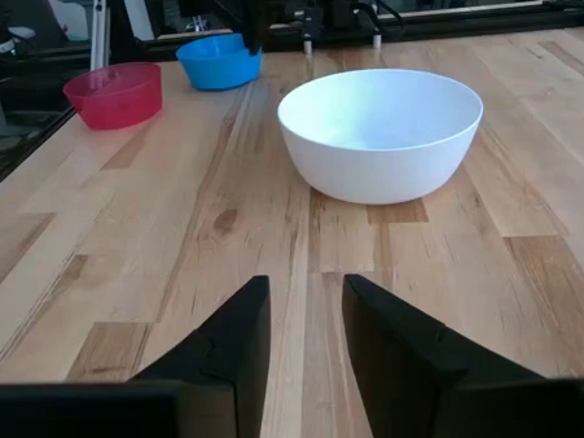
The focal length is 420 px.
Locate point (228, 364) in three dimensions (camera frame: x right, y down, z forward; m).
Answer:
(-0.009, 0.021, 0.061)

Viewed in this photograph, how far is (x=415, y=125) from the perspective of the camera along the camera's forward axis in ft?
1.281

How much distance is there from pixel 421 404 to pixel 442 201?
0.288 metres

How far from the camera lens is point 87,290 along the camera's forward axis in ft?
0.926

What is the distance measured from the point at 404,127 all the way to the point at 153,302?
0.888 feet

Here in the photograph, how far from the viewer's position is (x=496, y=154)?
0.381 meters

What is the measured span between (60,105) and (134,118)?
0.547 feet

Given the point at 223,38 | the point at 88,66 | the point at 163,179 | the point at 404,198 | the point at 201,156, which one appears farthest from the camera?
the point at 88,66

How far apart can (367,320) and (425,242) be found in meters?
0.225

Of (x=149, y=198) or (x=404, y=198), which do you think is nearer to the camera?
(x=404, y=198)

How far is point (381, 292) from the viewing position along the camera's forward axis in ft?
0.309

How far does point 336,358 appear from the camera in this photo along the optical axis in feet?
0.753

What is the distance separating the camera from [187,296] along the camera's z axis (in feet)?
0.892

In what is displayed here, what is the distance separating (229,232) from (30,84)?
63.8 cm

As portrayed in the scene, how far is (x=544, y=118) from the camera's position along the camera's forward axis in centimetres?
42.9

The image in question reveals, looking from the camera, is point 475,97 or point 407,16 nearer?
point 475,97

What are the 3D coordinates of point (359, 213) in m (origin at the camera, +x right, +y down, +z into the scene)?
(0.052, -0.005, 0.329)

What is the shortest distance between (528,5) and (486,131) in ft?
1.455

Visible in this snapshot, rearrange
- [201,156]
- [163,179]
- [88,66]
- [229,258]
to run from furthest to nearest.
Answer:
[88,66] → [201,156] → [163,179] → [229,258]

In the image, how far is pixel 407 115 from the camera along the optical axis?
1.296 ft

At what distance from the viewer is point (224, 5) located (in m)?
0.618

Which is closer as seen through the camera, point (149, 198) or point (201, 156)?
point (149, 198)

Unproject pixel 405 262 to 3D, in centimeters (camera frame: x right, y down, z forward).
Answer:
(7.5, 2.9, 28.3)
